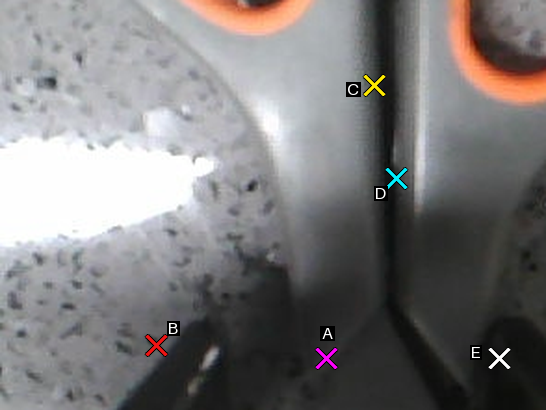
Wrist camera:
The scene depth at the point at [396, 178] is 11.5 centimeters.
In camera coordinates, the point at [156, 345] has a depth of 13.1 centimeters.
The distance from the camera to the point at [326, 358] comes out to 12.2 centimeters.
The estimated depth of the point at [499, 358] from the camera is 10.3 centimeters.
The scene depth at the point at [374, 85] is 11.1 centimeters.
